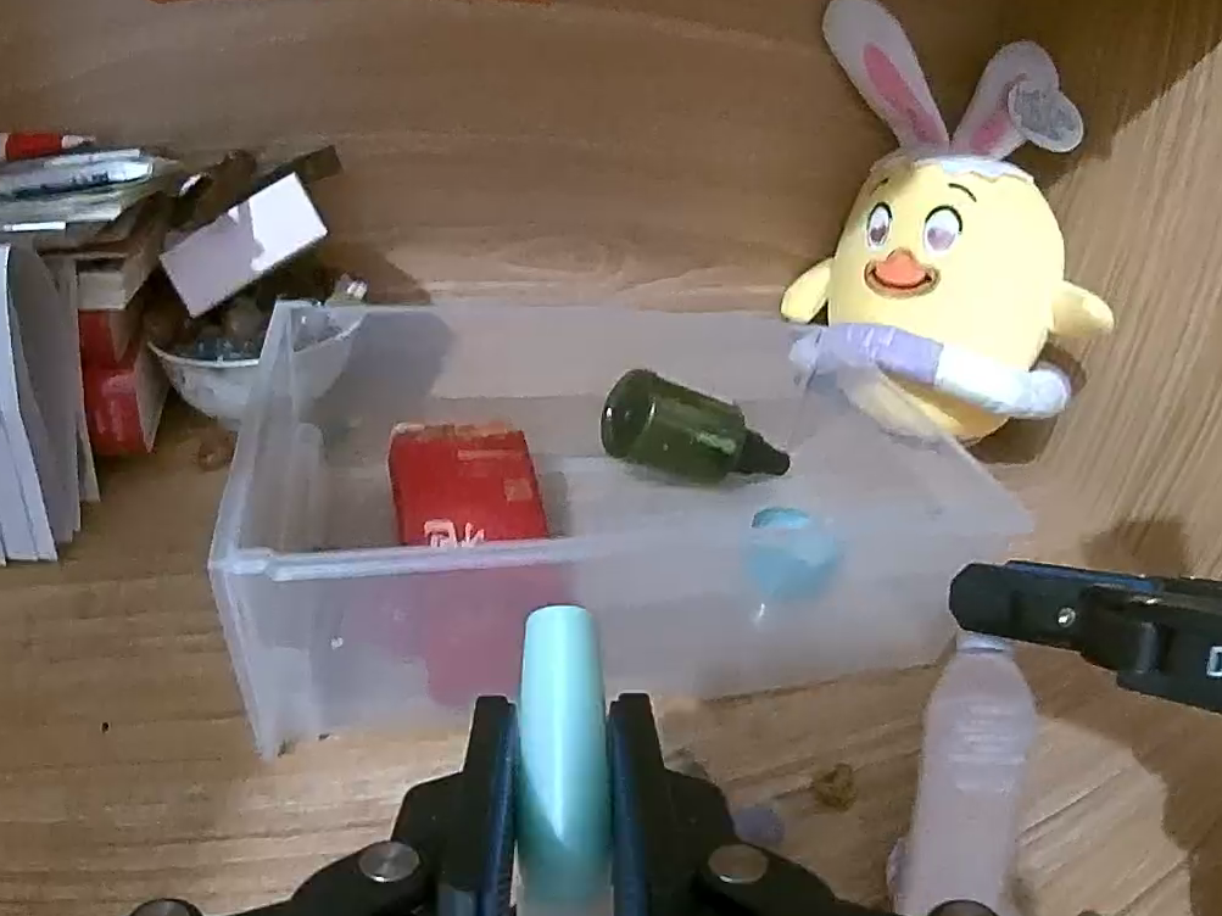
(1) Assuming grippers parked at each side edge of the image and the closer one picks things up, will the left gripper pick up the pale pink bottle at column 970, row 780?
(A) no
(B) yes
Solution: A
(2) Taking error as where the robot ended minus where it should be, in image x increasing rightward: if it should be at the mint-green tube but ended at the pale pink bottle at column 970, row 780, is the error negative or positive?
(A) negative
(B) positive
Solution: B
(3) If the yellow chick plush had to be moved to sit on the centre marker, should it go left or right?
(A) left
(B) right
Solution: A
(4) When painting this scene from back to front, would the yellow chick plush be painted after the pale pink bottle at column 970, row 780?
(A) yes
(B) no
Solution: B
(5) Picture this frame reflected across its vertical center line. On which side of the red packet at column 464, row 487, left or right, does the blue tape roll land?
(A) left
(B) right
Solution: A
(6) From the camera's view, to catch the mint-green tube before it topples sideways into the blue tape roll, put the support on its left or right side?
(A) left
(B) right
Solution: B
